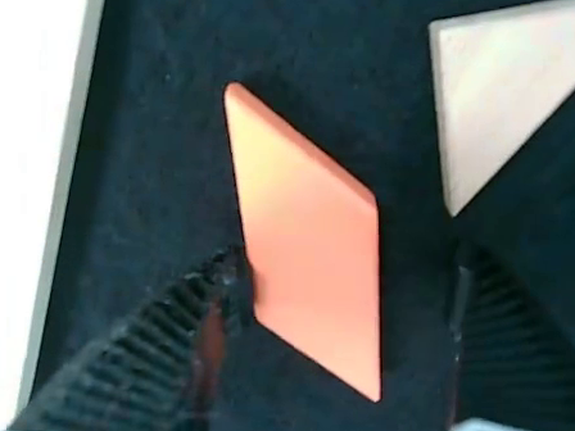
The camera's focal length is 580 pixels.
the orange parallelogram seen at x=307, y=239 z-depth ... 11.2 cm
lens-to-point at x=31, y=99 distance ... 10.3 cm
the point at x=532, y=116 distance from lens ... 9.9 cm
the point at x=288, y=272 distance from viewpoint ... 11.8 cm
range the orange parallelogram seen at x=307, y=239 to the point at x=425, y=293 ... 3.1 cm
